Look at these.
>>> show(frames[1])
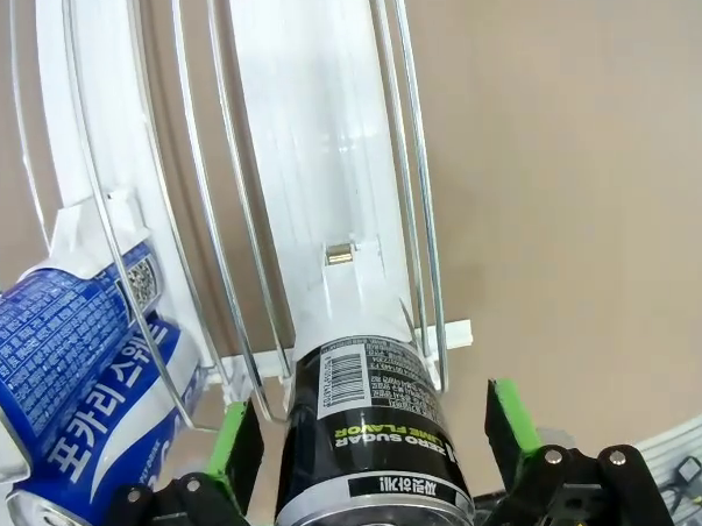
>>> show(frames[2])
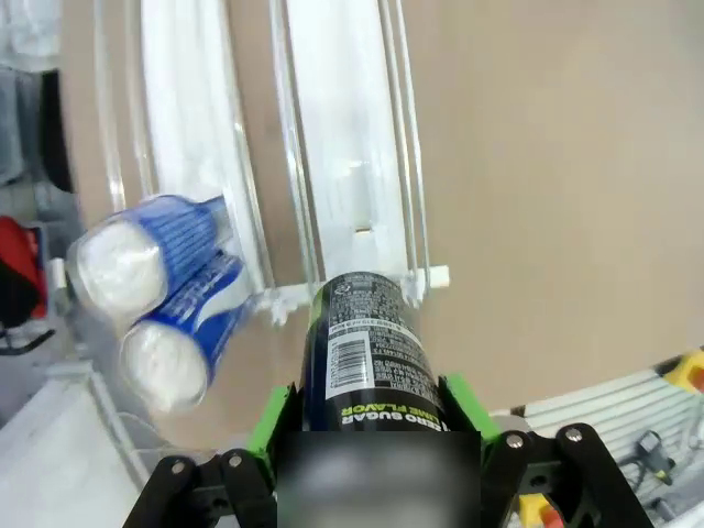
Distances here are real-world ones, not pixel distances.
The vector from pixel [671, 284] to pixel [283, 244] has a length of 40.1 cm.
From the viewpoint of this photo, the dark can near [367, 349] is 13.3 cm away.
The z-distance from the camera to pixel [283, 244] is 30.2 cm.
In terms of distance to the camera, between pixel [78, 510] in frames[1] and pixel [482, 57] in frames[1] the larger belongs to pixel [482, 57] in frames[1].
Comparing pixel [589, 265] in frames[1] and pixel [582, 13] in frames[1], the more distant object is pixel [589, 265] in frames[1].
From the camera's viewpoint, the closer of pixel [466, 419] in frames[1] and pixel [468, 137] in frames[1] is pixel [468, 137] in frames[1].
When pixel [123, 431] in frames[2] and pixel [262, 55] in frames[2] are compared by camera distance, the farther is pixel [123, 431] in frames[2].
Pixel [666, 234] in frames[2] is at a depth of 32.0 cm.
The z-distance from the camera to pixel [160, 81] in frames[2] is 24.9 cm.
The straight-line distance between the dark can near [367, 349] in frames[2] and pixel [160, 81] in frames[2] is 26.1 cm.
